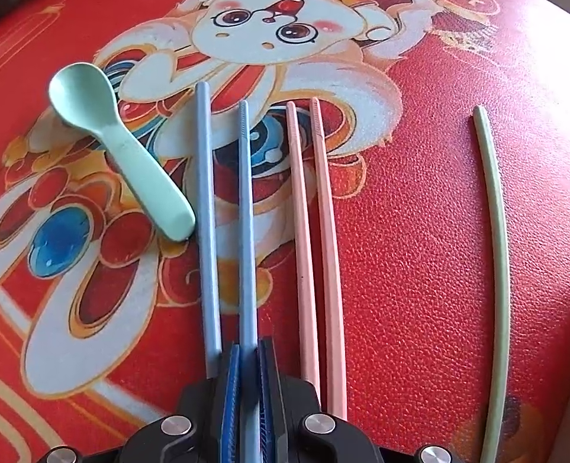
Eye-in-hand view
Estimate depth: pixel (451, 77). 19.6 centimeters.
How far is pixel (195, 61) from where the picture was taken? 20.5 centimeters.
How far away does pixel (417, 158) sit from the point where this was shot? 16.4 centimeters.
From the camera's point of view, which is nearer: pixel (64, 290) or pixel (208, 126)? Pixel (64, 290).
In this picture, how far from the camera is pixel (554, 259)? 13.8 centimeters.
